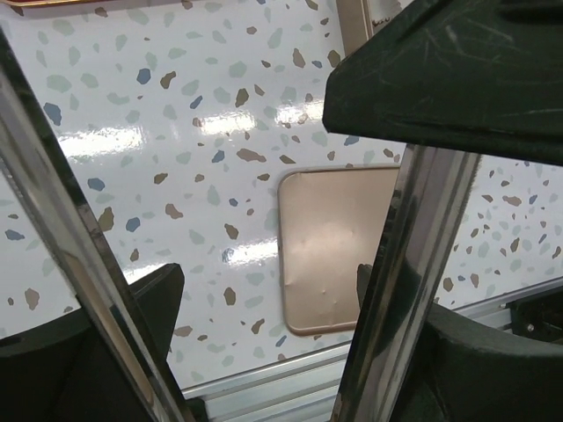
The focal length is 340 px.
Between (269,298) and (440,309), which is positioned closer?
(440,309)

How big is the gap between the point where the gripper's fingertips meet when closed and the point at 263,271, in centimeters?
23.3

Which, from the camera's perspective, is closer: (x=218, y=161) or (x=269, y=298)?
(x=218, y=161)

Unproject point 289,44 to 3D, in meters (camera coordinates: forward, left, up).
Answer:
(0.358, -0.003, 0.178)

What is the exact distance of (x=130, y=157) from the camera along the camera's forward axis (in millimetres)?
335

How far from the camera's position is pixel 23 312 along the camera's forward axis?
327mm

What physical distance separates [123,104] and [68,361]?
31.3 cm

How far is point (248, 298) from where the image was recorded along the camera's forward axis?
37.7cm

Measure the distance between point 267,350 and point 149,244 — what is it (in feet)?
0.577

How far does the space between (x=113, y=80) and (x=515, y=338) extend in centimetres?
36.4

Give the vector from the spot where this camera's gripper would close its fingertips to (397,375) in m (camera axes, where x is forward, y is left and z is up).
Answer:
(-0.064, -0.036, -0.016)

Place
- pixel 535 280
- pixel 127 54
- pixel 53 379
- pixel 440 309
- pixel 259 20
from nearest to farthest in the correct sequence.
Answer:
pixel 53 379
pixel 440 309
pixel 127 54
pixel 259 20
pixel 535 280

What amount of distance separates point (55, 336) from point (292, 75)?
1.120 feet

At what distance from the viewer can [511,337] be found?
74 millimetres

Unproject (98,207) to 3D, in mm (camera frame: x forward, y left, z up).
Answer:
(332, 184, 7)

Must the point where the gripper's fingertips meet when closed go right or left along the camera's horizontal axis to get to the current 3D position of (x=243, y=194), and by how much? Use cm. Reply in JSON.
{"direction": "left", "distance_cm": 3.8}

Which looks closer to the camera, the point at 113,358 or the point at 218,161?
the point at 113,358

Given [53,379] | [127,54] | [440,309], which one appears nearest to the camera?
[53,379]

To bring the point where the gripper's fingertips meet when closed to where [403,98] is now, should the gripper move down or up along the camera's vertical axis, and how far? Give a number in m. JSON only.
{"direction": "up", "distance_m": 0.047}

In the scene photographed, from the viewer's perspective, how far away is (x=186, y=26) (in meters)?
0.334

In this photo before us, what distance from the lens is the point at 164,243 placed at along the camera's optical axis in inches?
13.80

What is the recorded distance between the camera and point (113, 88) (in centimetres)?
32.4

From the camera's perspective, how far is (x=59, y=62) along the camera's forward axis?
1.024 feet

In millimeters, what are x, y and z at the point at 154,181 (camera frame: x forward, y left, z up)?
(342, 133, 32)

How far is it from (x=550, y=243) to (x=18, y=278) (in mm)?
635

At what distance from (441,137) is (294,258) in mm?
325

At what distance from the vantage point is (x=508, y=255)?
1.487 ft
